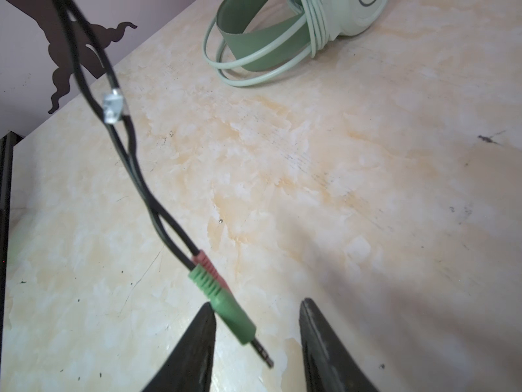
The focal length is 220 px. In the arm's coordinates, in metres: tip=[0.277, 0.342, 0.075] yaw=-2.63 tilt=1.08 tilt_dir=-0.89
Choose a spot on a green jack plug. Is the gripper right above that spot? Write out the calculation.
Green jack plug: pixel (230, 312)
Going straight down, the gripper lands at: (282, 321)
Offset right in the picture ≈ -0.007 m
Offset up in the picture ≈ -0.001 m
Picture right, in the arm's axes = (cos(yaw), sin(yaw)) = (cos(-2.63), sin(-2.63)) = (-0.872, -0.490)
Picture up, in the arm's axes = (-sin(yaw), cos(yaw)) = (0.490, -0.872)
Move = offset right × picture right + offset up × picture up = -0.007 × (-0.872, -0.490) + (-0.001) × (0.490, -0.872) = (0.006, 0.004) m
New position = tip + move = (0.277, 0.342) + (0.006, 0.004) = (0.283, 0.346) m
Distance to move = √(0.006² + 0.004²) = 0.007 m
Lined up (within 0.02 m)? 0.007 < 0.02, so yes
